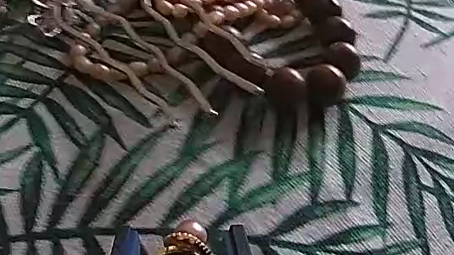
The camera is 13 cm above the table.
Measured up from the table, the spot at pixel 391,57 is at 0 cm.
